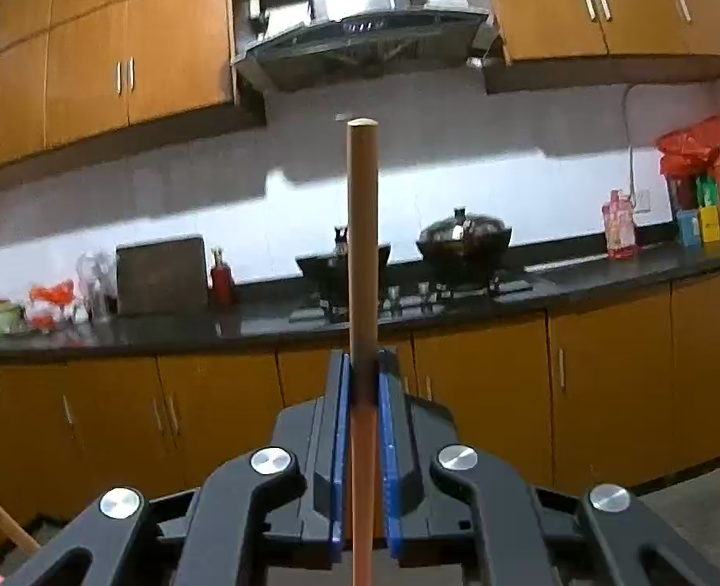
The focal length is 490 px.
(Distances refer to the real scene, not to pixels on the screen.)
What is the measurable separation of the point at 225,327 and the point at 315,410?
145.5 centimetres

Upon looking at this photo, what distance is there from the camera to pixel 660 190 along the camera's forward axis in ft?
5.735

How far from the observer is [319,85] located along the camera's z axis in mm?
1799

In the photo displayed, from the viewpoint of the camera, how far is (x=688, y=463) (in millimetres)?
1320

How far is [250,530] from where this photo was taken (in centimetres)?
6.7

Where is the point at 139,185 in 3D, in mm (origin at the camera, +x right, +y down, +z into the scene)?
(-957, -446, 1928)

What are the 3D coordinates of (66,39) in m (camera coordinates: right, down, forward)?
(-1.185, -0.973, 1.500)

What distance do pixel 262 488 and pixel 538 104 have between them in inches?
78.46

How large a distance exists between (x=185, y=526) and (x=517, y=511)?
5.3 centimetres

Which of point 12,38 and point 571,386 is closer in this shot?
point 571,386

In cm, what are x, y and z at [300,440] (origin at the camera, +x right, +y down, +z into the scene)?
(-1.1, 2.8, 9.0)

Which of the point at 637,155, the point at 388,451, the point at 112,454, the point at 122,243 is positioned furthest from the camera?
the point at 122,243

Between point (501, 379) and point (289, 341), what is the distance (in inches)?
23.59

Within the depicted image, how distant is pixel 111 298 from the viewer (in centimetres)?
191.8

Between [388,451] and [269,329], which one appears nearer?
[388,451]

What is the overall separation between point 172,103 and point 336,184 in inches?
27.42

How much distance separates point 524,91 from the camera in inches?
69.19

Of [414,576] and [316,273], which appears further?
[316,273]

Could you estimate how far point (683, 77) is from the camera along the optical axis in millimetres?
1583

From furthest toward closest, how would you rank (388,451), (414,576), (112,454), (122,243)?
(122,243) > (112,454) > (414,576) > (388,451)

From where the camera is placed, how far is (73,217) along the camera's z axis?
6.468ft

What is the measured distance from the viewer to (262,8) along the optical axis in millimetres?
1755

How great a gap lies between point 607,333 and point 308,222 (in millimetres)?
1159
